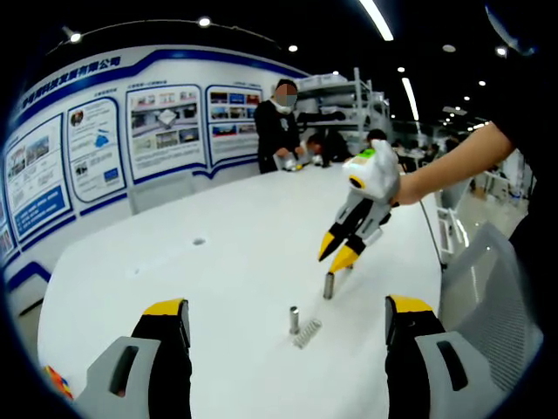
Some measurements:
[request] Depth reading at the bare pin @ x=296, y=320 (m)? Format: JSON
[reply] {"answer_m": 0.223}
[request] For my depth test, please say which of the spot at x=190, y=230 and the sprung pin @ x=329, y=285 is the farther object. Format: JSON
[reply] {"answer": "spot at x=190, y=230"}
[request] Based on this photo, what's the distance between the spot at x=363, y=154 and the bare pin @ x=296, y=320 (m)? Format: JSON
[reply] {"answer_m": 0.250}
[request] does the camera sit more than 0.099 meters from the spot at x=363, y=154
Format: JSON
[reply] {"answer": true}
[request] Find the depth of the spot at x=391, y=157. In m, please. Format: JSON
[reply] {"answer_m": 0.203}
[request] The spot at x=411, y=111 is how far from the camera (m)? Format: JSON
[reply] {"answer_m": 3.360}
